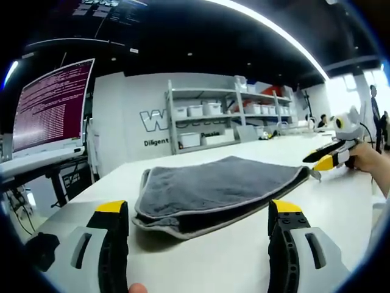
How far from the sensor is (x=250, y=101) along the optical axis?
11.489 ft

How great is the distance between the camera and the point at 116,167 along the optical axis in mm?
2187

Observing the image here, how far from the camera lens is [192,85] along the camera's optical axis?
9.793 feet

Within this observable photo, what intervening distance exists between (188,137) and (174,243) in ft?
7.989

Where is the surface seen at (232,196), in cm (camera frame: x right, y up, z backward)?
(5.5, -7.7, -18.4)

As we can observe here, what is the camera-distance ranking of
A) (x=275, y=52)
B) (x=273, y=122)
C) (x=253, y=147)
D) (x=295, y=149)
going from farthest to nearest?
(x=273, y=122) > (x=275, y=52) > (x=253, y=147) > (x=295, y=149)

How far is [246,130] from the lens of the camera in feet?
8.042

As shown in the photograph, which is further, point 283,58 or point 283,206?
point 283,58

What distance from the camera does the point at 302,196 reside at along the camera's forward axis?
150mm

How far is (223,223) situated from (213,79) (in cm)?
362.8

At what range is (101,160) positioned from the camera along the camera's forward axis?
6.742 feet

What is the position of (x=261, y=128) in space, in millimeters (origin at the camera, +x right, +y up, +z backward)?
(1643, 465, -3036)

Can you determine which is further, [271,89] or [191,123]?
[271,89]

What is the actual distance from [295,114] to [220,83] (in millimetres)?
3428

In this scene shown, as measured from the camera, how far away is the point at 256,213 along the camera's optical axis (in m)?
0.152

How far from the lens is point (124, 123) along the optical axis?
2.395 meters

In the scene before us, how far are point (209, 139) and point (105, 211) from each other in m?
2.579
